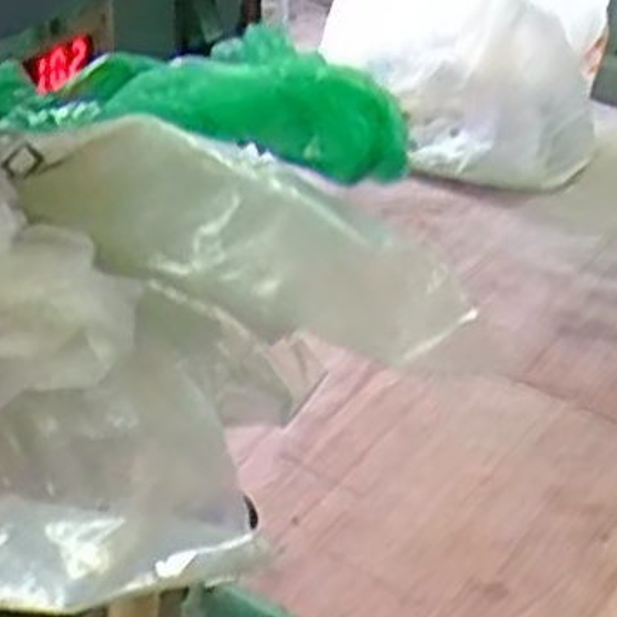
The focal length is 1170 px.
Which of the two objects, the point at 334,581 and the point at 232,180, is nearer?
the point at 232,180

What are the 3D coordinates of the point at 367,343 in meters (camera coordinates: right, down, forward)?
(0.008, 0.005, 0.152)

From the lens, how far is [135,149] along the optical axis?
149mm

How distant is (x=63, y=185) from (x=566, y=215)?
2.963 feet

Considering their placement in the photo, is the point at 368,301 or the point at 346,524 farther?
the point at 346,524

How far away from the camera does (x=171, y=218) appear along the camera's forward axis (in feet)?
0.490

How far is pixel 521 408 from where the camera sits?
0.770 meters

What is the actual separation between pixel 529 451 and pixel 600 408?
0.239 ft

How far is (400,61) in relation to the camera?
993 millimetres

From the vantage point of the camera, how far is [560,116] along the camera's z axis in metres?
0.980

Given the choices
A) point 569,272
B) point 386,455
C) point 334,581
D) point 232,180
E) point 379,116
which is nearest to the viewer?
point 232,180

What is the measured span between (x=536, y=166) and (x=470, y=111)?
0.239 ft

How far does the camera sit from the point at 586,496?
69.5cm

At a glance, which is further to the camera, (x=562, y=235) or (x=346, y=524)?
(x=562, y=235)

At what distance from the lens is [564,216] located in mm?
1015

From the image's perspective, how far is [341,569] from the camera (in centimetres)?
62.7

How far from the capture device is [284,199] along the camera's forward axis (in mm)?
151

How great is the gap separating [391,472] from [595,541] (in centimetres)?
12.5

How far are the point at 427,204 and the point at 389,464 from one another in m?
0.330

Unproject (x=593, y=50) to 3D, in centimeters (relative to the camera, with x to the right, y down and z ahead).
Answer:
(24.2, -21.8, 102.2)

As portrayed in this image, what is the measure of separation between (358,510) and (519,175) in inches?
17.07

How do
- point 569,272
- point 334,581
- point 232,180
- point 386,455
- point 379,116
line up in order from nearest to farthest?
point 232,180
point 379,116
point 334,581
point 386,455
point 569,272

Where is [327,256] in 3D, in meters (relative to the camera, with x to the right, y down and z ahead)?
(0.002, -0.007, 0.152)
